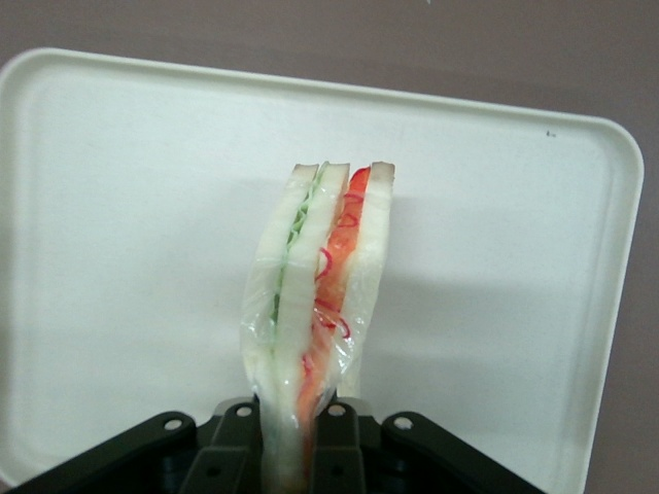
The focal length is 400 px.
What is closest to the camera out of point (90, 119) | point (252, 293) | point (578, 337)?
point (252, 293)

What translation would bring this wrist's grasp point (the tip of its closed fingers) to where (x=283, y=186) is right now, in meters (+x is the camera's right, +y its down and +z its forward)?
(-0.017, -0.092, 0.078)

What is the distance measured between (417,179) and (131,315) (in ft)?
0.640

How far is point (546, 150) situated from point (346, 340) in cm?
19.1

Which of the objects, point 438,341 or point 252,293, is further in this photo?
point 438,341

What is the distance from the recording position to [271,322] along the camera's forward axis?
0.424 feet

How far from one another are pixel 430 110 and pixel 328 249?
0.143 metres

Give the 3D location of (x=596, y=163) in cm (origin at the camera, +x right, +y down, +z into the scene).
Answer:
(16.3, -5.5, 24.4)

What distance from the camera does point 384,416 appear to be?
25.7 cm

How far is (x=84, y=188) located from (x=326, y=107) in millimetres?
153

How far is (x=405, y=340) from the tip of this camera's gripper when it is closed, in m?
0.105

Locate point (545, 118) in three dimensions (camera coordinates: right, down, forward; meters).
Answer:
(0.128, -0.081, 0.239)

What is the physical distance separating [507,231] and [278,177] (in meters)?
0.144

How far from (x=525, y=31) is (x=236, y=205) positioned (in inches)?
7.95

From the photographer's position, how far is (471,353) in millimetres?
253

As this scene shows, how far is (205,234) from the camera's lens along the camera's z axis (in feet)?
0.796

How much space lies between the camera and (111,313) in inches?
9.69

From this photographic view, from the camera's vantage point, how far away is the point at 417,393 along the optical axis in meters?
0.255

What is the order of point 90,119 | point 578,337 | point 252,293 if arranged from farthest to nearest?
point 578,337 → point 90,119 → point 252,293

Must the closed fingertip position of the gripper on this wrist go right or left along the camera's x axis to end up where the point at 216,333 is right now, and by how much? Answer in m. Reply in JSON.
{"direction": "left", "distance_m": 0.060}

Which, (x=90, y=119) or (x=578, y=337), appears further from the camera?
(x=578, y=337)

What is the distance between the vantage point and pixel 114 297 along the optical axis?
24.5cm

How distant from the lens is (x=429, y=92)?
0.784 ft

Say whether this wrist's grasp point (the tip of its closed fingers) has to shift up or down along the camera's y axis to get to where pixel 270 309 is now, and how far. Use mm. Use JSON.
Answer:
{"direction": "up", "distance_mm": 34}

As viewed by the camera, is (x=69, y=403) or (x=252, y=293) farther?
(x=69, y=403)

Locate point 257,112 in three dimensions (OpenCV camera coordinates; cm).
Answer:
(-4.4, -8.3, 23.6)

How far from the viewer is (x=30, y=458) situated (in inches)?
9.94
